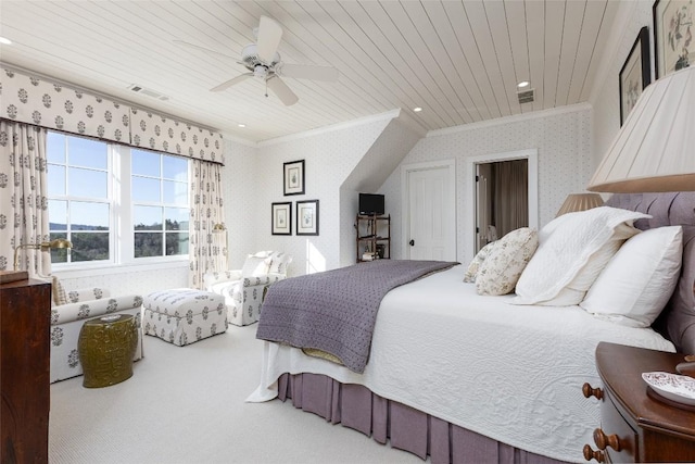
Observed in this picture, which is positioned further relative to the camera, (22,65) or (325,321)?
(22,65)

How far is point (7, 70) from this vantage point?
9.51 ft

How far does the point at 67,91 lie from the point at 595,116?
224 inches

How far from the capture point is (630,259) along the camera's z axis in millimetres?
1106

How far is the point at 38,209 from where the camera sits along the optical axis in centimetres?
316

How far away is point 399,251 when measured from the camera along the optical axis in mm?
5086

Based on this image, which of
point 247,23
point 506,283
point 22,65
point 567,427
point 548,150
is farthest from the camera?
point 548,150

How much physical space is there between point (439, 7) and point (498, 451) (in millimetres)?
2629

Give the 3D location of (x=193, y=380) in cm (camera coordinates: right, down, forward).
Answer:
(-116, 113, 236)

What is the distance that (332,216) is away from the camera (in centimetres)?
468

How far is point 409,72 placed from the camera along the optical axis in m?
3.05

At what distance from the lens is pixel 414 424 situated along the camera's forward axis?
1561mm

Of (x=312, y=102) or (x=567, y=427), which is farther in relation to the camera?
(x=312, y=102)

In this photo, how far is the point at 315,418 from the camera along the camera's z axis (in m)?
1.87

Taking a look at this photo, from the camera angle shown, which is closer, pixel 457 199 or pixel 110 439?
pixel 110 439

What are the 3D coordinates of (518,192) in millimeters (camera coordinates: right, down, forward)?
(3433, -785, 6242)

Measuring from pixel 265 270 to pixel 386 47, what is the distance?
3.00 metres

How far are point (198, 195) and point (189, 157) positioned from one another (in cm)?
54

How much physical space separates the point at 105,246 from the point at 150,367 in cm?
204

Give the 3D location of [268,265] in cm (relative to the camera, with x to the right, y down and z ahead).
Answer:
(-108, 46, 429)

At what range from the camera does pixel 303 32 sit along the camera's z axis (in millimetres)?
2422

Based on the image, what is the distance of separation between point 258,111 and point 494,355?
3.88 meters

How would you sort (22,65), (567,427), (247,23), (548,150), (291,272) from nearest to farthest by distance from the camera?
(567,427), (247,23), (22,65), (548,150), (291,272)
